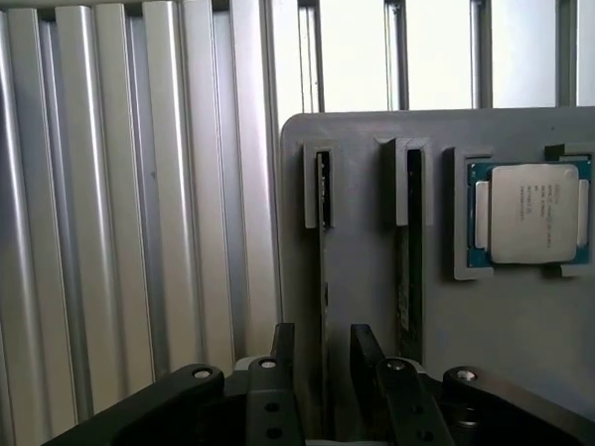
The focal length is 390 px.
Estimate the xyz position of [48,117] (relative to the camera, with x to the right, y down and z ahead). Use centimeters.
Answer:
(-11.9, -5.0, 18.3)

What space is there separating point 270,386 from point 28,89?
0.181 metres

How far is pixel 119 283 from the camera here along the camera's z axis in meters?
0.188

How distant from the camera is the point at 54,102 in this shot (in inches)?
7.20

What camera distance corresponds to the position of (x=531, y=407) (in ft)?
0.280

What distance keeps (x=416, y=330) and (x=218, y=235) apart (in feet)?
0.324

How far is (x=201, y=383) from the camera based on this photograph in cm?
9.5

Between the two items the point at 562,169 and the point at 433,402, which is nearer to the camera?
the point at 433,402

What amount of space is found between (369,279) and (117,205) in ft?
0.408

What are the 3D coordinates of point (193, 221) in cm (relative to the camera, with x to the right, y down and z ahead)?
(-5.0, -0.1, 18.8)

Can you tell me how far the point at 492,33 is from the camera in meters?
0.183

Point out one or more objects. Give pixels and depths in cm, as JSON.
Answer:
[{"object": "ram", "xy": [322, 248], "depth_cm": 15.7}, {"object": "processor chip", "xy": [530, 213], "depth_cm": 16.6}, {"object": "grey holder block", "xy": [363, 221], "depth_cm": 17.9}]

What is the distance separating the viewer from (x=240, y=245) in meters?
0.188

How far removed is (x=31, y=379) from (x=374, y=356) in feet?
0.570

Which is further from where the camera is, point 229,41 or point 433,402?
point 229,41

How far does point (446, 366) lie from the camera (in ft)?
0.605

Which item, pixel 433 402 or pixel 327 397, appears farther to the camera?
pixel 327 397

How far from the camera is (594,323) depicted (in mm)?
184
